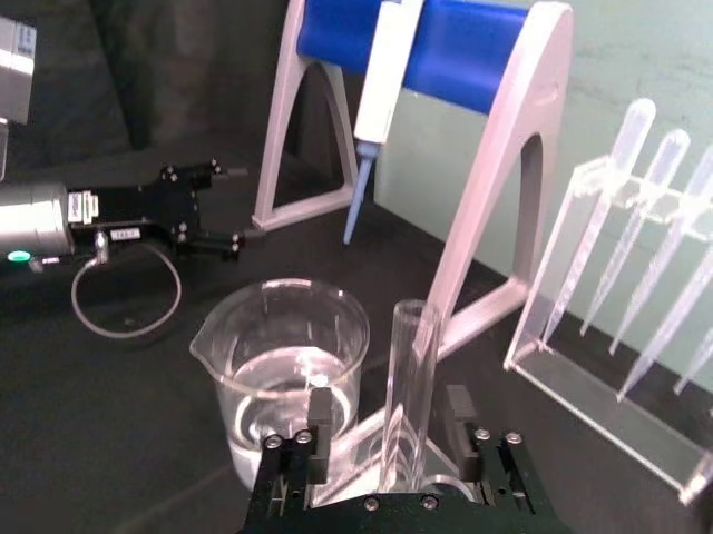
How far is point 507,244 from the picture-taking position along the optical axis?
0.840 meters

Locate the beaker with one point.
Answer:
(284, 368)

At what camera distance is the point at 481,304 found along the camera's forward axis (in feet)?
1.471

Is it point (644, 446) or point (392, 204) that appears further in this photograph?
point (392, 204)

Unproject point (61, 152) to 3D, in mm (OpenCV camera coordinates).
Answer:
(-454, -178, 671)

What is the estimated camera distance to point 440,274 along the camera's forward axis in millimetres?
356

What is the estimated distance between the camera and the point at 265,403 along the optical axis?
229mm

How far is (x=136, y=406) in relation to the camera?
1.125ft

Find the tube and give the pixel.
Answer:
[411, 356]

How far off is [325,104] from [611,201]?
0.723 meters

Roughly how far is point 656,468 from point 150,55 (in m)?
0.812

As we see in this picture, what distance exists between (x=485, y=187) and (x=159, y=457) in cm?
30.2

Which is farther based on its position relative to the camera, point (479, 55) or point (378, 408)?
point (378, 408)

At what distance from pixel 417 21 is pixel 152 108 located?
0.562 metres

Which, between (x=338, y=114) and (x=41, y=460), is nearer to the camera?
(x=41, y=460)

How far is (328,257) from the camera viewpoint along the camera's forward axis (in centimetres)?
52.8

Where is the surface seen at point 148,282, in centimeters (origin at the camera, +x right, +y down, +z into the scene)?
(-21.7, 1.5, 45.7)

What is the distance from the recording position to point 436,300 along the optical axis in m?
0.364

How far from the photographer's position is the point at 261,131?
0.836 metres
